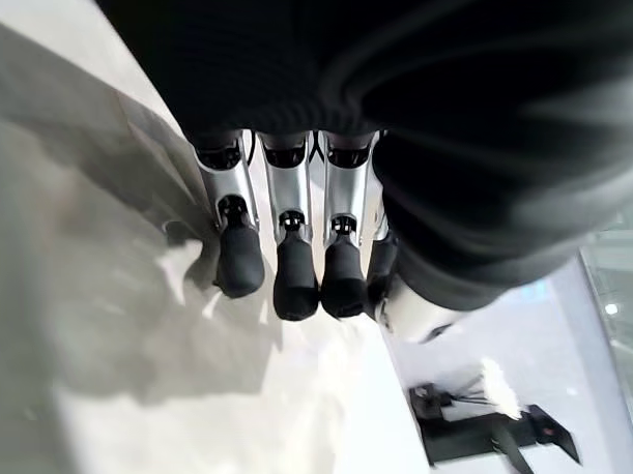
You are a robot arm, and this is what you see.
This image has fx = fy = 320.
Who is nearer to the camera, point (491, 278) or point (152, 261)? Looks like point (491, 278).
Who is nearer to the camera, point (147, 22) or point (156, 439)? Looks like point (147, 22).
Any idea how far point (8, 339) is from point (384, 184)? Close to 9.4 cm.
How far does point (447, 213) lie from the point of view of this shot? Around 6.9 cm.
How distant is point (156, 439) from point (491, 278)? Close to 13.1 cm.
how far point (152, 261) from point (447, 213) The distance is about 11.3 cm.
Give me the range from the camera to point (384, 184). It's about 8.2 cm away.
